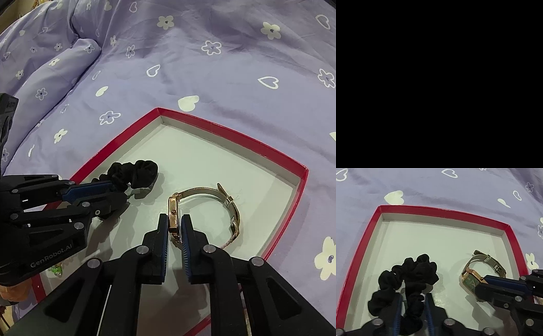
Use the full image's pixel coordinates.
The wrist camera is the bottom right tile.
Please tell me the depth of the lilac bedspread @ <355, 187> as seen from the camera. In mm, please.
It's 192 mm away.
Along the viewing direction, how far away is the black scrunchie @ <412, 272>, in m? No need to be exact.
Approximately 0.12 m.
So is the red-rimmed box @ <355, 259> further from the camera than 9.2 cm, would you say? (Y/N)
Y.
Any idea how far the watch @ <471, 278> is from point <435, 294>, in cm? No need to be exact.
4 cm
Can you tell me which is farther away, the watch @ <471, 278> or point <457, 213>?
The farther one is point <457, 213>.
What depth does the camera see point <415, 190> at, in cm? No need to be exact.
23 cm from the camera.
